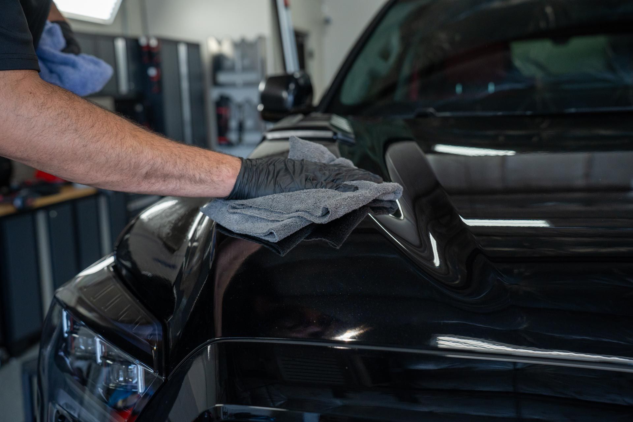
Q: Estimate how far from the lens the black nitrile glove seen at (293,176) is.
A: I'd estimate 42.4 inches.
